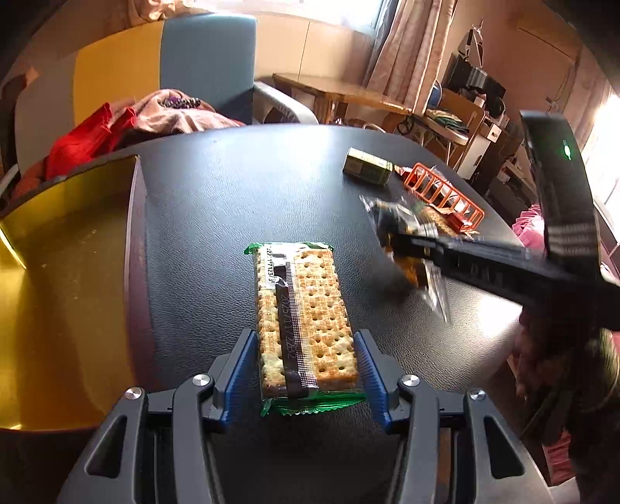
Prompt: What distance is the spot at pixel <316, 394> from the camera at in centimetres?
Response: 9.8cm

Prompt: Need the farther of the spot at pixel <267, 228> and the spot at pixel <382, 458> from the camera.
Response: The spot at pixel <267, 228>

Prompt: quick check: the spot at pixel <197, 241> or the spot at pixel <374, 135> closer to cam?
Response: The spot at pixel <197, 241>

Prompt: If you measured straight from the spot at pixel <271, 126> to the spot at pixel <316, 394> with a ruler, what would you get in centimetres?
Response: 48.3cm

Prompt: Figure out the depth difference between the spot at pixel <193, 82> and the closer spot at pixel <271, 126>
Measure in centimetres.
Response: 18.7cm

